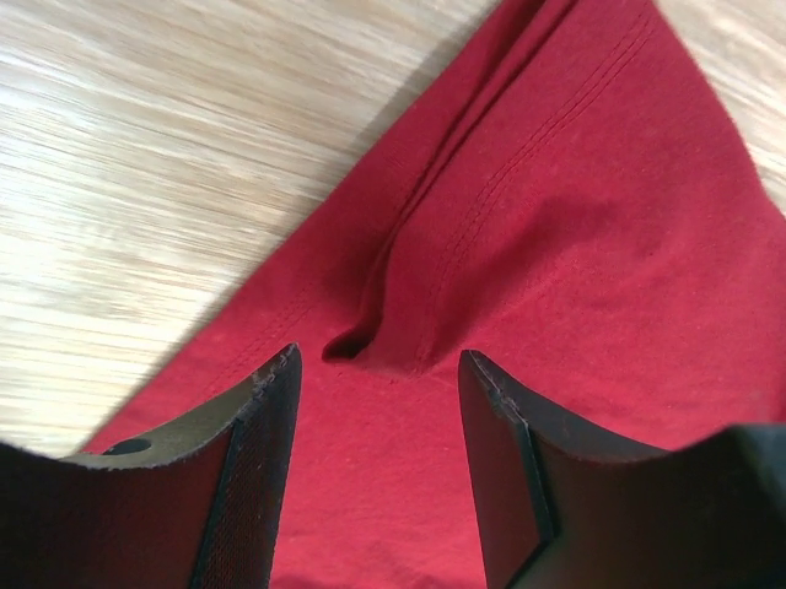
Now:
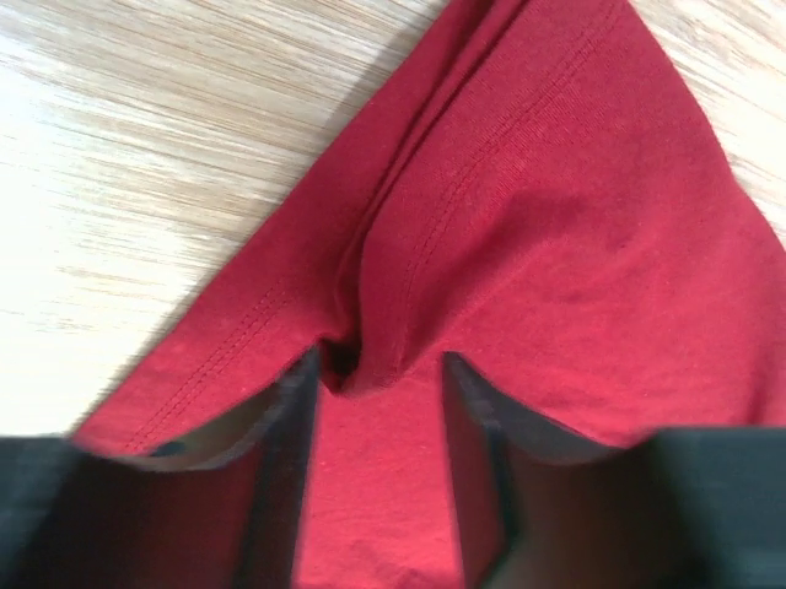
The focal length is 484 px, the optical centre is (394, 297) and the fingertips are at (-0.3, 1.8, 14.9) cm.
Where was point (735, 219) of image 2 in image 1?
[763, 230]
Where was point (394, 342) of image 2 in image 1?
[422, 339]
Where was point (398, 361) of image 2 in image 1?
[425, 358]
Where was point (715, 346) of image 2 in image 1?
[740, 359]
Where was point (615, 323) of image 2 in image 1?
[641, 331]
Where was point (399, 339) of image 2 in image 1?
[428, 336]
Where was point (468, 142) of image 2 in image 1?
[504, 147]
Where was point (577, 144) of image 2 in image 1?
[609, 151]
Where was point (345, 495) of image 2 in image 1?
[367, 493]
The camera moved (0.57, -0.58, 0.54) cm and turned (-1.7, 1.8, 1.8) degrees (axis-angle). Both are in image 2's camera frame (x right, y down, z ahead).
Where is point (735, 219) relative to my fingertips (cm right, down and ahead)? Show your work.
In image 1: (763, 230)
Lens distortion: small, but the parallax is too slight for a reliable depth
Estimated depth: about 19.4 cm
Right of the camera: about 13.9 cm
Down from the camera: about -3.2 cm
From the fingertips = (right, down, depth) - fingertips = (13.9, -3.2, 19.4) - (-0.3, 1.8, 14.9) = (14.2, -5.0, 4.5) cm
Between the fingers? no
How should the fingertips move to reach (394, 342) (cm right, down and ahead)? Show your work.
In image 1: (422, 339)
Lens distortion: small
Corrected for the turn = (422, 339) rotated by (1.7, -1.8, -1.8) degrees = (408, 324)
Shift in y = 324 - 342 = -18 px
Pixels from centre = 324 - 297 = 27 px
Depth = (focal length * move down - pixels from centre * move ahead) / shift = (484 * (-0.58) - 27 * 0.54) / (-18) = (-280.72 - 14.58) / (-18) = -295.3 / (-18) = 16.4 cm
Right of the camera = (x - centre x) * depth / focal length = (394 - 394) * 16.4 / 484 = 0.0 cm
Down from the camera = (y - centre y) * depth / focal length = (342 - 297) * 16.4 / 484 = 1.5 cm
From the fingertips = (right, down, depth) - fingertips = (0.0, 1.5, 16.4) - (-0.3, 1.8, 14.9) = (0.3, -0.3, 1.5) cm
Between the fingers? maybe
